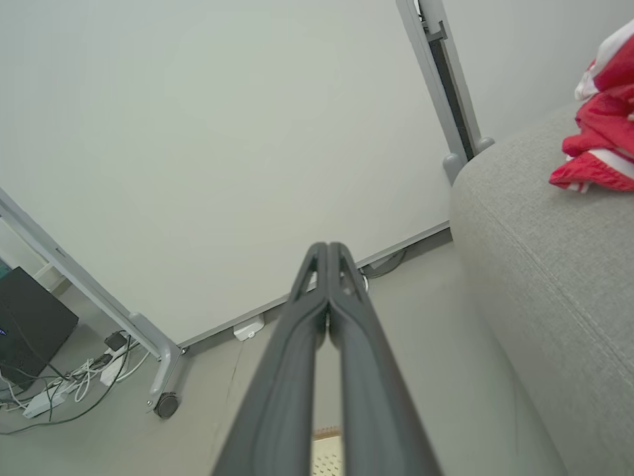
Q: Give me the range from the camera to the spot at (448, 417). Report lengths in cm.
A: 53.3 centimetres.
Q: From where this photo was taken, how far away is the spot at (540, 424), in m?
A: 0.457 metres.
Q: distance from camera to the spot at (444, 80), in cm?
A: 65.2 centimetres, roughly.
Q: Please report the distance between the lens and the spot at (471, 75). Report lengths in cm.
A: I'd say 63.8 centimetres.
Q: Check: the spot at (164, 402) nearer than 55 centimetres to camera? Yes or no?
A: No
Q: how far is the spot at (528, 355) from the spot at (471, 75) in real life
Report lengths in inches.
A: Straight line: 22.7 inches.
